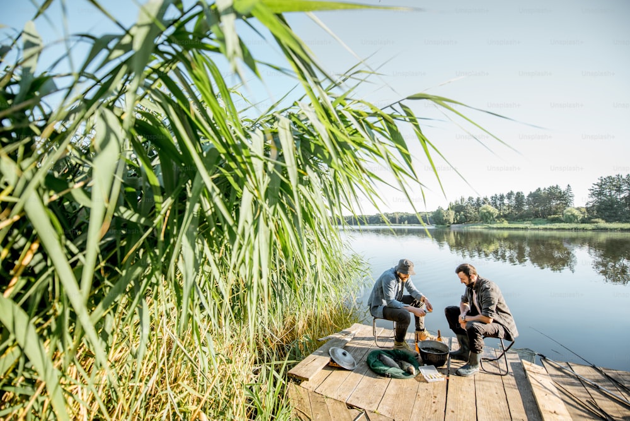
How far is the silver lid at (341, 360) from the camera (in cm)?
322.9
